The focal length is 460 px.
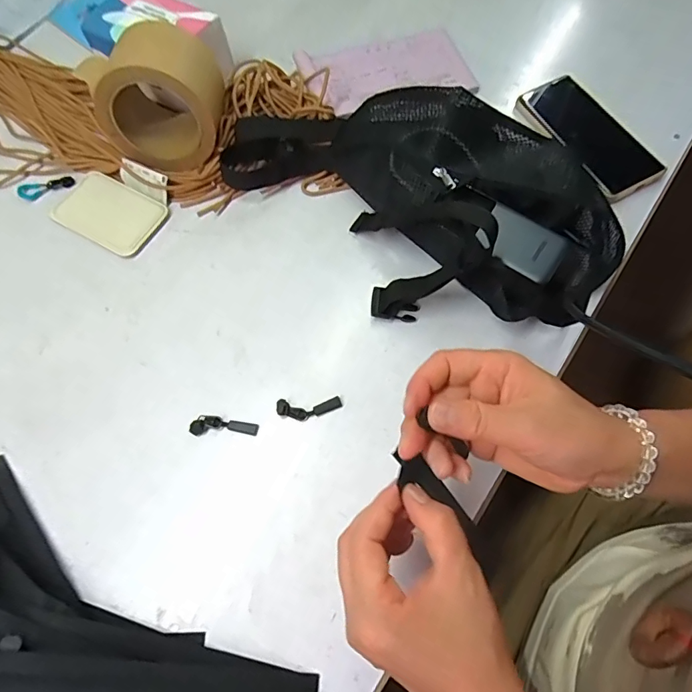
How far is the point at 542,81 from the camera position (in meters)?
0.526

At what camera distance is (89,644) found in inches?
11.86

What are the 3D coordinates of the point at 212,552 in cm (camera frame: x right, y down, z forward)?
(-10.0, 15.5, 34.8)

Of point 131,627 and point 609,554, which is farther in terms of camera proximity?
point 609,554

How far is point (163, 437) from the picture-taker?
0.382 meters

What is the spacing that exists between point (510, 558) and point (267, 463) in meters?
0.255

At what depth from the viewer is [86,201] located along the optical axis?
47.5 cm

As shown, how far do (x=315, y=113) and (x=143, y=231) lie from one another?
0.684 feet

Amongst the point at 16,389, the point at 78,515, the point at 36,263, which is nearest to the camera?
the point at 78,515

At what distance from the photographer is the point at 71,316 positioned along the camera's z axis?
42.9cm

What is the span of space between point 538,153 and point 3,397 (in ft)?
1.758

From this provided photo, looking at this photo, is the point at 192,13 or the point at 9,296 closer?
the point at 9,296

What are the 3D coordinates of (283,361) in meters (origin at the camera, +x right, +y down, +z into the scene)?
(-0.054, 0.013, 0.405)

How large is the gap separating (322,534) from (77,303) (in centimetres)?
30.5

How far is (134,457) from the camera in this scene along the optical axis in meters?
0.376

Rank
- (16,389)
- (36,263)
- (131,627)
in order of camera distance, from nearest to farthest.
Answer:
1. (131,627)
2. (16,389)
3. (36,263)

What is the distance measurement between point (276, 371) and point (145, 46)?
1.042 ft

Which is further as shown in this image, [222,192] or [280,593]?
[222,192]

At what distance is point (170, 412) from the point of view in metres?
0.390

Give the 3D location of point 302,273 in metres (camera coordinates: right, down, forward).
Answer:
(-0.041, -0.069, 0.440)

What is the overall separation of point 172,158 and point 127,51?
0.093 m

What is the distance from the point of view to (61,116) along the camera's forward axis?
20.26 inches

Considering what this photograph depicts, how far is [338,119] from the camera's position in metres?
0.477
